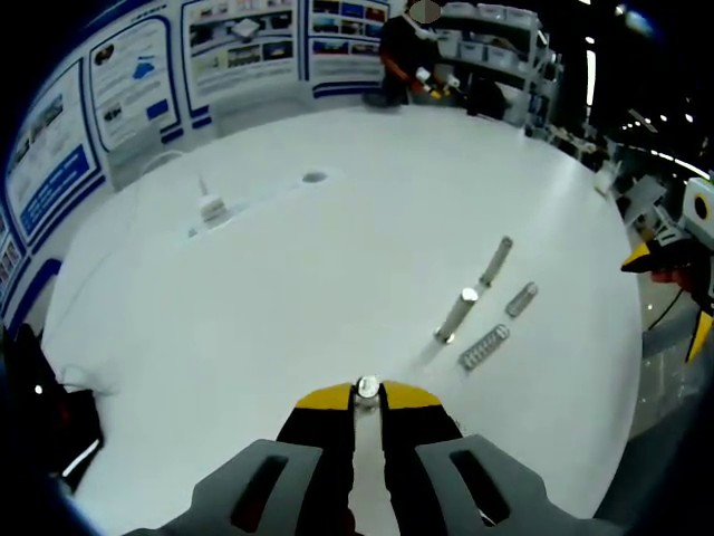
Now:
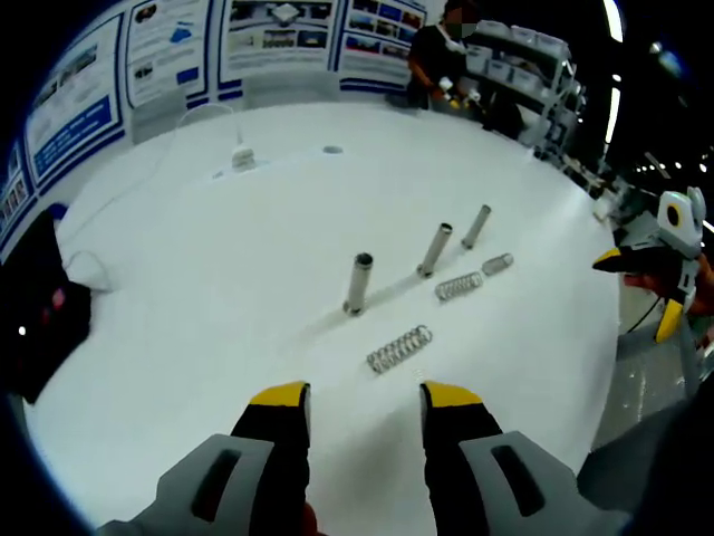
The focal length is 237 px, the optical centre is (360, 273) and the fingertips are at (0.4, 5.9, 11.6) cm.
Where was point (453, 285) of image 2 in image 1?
[477, 349]
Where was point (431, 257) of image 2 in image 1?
[452, 324]
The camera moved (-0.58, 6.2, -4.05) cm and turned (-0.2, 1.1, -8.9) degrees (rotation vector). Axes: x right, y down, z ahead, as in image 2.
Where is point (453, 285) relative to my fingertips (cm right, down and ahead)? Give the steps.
Match in image 1: (477, 349)
Lens distortion: too large to triangulate
Estimated depth ≈ 20.9 cm
Right of the camera ≈ 8.6 cm
Down from the camera ≈ 1.1 cm
Offset = (right, down, depth) - fingertips = (8.6, 1.1, 20.9) - (0.4, 5.9, 11.6) = (8.2, -4.8, 9.3) cm
Would closing now pinch that exact spot? no
